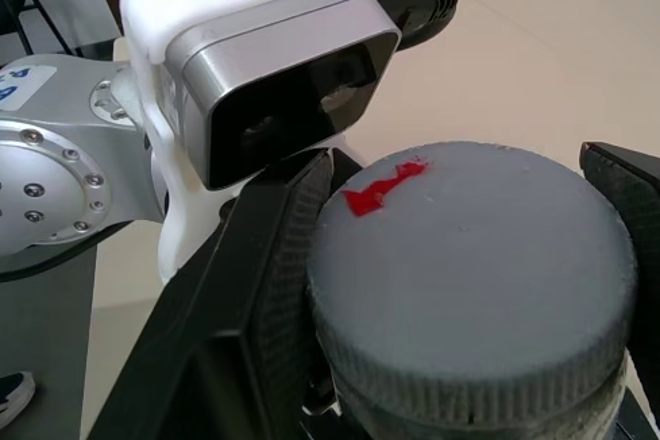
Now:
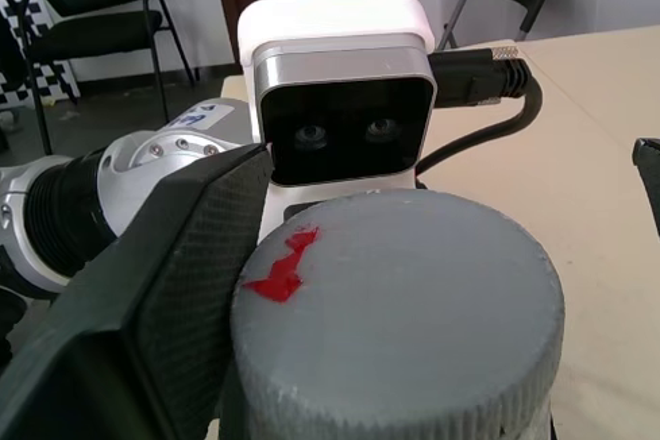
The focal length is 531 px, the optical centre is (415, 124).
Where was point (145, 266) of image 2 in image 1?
on the gripper
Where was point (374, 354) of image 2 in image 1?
moved
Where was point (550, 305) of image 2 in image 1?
moved
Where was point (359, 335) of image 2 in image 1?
moved
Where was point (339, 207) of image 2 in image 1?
moved
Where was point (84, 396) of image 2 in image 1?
on the gripper
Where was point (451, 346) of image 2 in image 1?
moved
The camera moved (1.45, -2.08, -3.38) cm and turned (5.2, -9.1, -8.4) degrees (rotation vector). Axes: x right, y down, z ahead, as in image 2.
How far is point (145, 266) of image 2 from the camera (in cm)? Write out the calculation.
Match in image 1: it moves with the camera, so can't triangulate
Depth ≈ 6.0 cm
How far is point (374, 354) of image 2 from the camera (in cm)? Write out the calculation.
Match in image 1: it moved, so can't triangulate
Depth ≈ 6.7 cm
